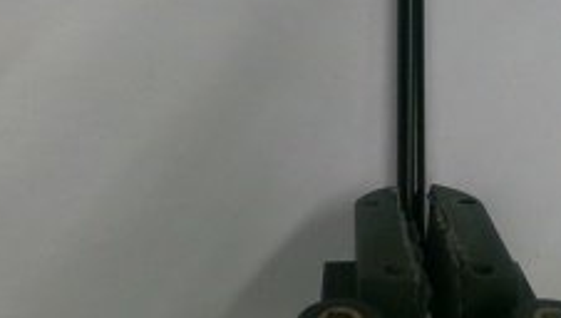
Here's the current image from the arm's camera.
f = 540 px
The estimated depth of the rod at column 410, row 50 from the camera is 11.9 centimetres.
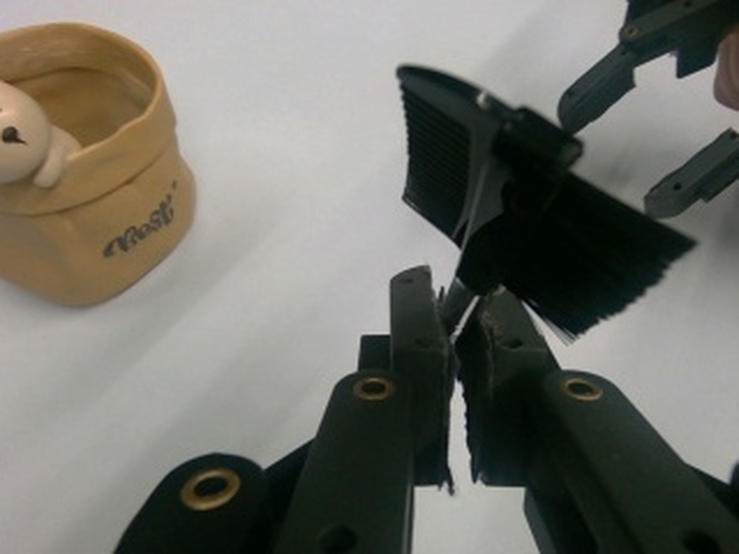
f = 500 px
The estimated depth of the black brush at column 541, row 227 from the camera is 7.0 centimetres.
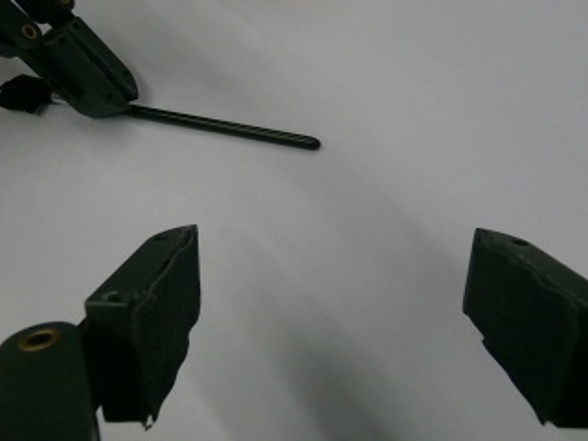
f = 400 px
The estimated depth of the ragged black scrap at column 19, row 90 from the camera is 20.7 centimetres.
